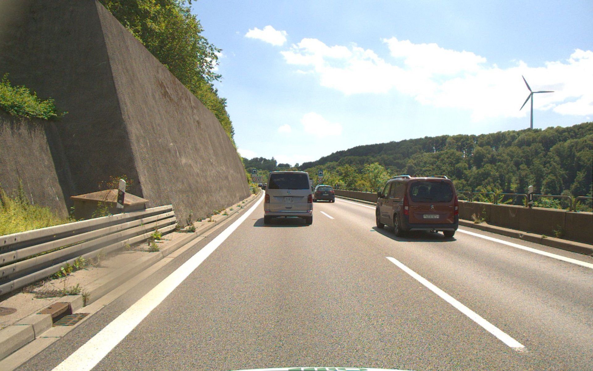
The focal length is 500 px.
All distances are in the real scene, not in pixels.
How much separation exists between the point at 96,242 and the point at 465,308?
595 cm

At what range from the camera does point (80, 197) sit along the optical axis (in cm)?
1182

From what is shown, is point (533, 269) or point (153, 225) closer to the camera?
point (533, 269)

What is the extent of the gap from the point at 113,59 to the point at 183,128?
314 inches

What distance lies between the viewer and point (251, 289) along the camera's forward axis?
7.24 meters

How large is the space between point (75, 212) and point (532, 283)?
8.81m

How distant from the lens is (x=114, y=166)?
12155 millimetres

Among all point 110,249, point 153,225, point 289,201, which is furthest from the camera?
point 289,201

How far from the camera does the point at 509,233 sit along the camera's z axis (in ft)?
51.7

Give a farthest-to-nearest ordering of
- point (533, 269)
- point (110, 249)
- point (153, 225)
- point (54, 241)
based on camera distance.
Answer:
point (153, 225) → point (533, 269) → point (110, 249) → point (54, 241)

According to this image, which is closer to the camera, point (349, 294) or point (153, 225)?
point (349, 294)

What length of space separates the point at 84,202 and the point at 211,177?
48.2 feet

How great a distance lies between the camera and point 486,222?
58.9 feet

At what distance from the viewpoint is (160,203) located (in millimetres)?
13542

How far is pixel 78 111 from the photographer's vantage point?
1208 cm

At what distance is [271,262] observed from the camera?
9.80m

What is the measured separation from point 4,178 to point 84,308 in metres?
4.40

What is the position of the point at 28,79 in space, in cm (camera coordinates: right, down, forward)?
(-648, -232, 1184)

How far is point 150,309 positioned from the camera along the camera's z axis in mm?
6045

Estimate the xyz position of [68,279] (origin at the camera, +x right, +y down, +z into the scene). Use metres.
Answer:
(-3.31, 1.32, 7.09)

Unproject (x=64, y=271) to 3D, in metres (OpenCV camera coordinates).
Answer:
(-3.36, 1.20, 7.08)

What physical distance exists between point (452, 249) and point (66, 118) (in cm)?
991
